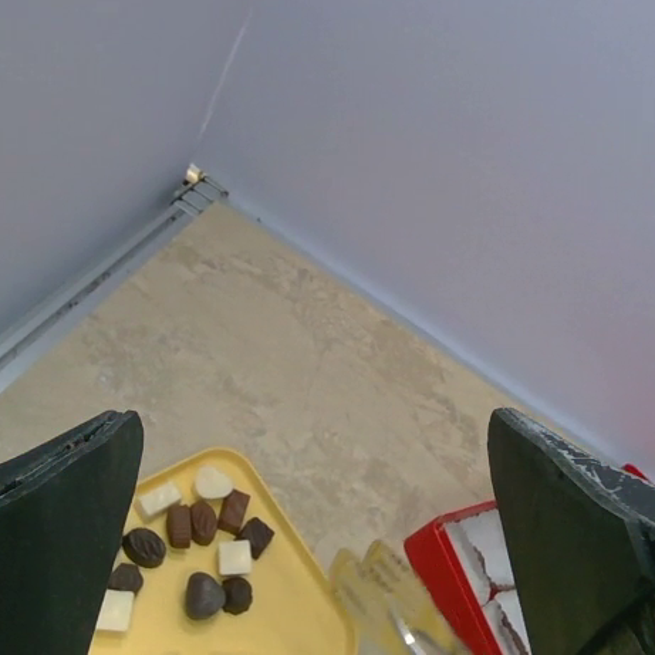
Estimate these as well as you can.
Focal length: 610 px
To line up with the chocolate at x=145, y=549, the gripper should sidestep left.
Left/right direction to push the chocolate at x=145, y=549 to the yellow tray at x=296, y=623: right.
